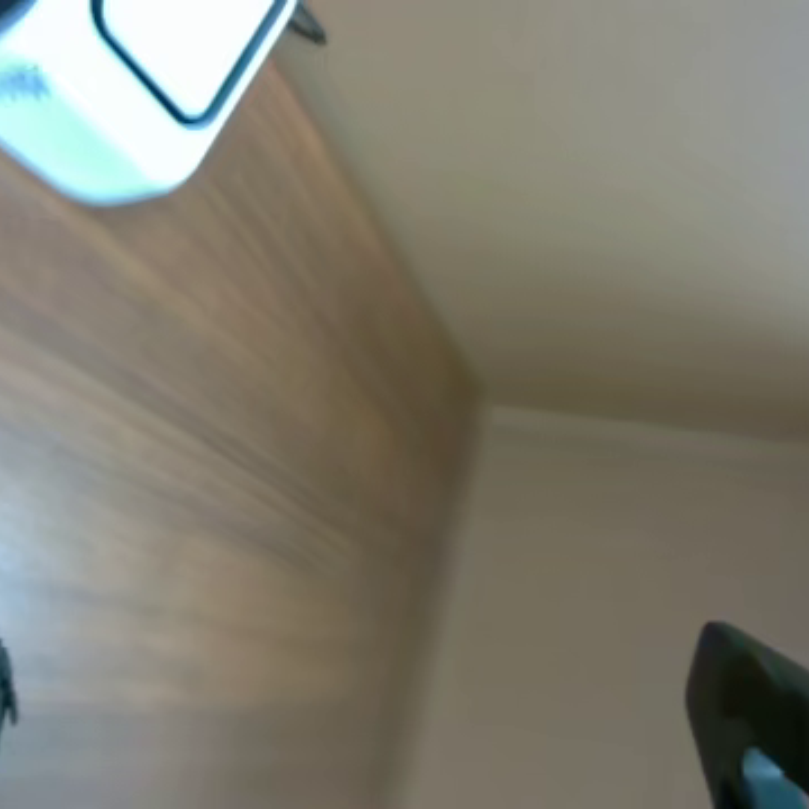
Prompt: For a straight-on approach to the white barcode scanner, what lateral and vertical repositioning does the gripper need first?
Response: Left 4 in; up 2 in

Prompt: How far does the hand need to go straight ahead to be even with the white barcode scanner?
Response: 8 in

